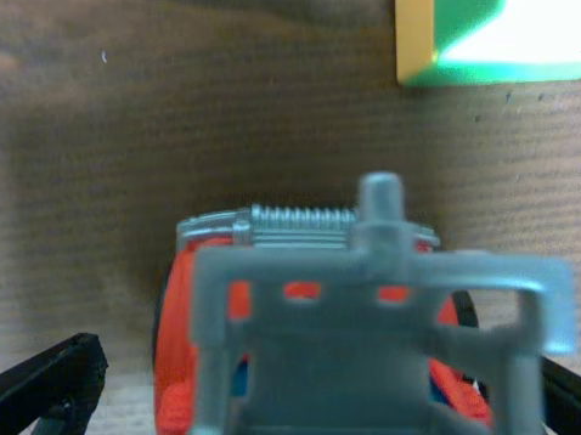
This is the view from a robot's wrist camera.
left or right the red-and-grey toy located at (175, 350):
left
